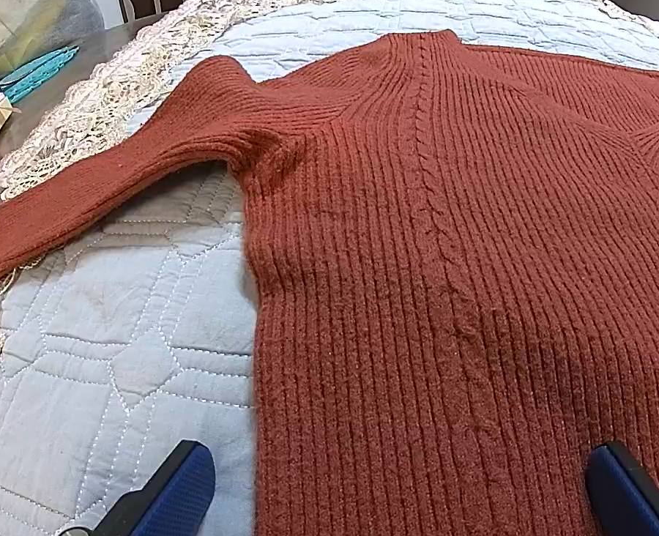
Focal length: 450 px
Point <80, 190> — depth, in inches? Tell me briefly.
Close to 7.5 inches.
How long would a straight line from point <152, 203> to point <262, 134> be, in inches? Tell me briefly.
Best guess: 2.4 inches.
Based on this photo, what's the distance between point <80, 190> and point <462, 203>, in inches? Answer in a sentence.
The distance is about 6.7 inches.
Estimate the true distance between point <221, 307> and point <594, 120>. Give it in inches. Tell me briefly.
Straight line: 8.4 inches.
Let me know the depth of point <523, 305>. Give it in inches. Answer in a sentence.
It's 4.9 inches away.
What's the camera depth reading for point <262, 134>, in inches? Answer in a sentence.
The camera is 7.0 inches from point <262, 134>.
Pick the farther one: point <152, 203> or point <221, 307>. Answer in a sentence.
I think point <152, 203>.
